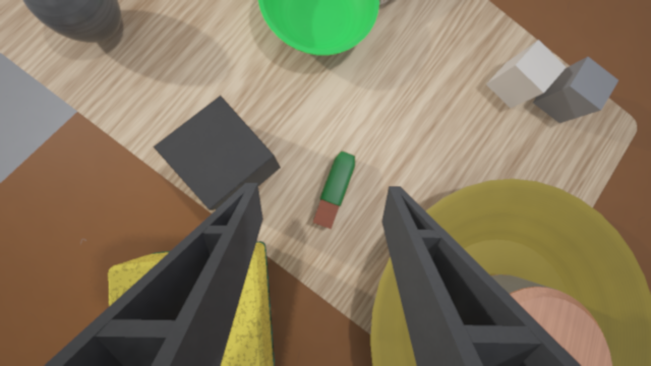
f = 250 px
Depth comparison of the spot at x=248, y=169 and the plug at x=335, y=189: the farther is the plug at x=335, y=189.
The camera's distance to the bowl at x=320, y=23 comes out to 177 mm.
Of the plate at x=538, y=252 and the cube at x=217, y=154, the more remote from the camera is the plate.
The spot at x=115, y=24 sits 152 mm from the camera.
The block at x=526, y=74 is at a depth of 164 mm.
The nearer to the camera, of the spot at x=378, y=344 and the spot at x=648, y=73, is the spot at x=378, y=344.
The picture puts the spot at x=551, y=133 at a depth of 192 mm.
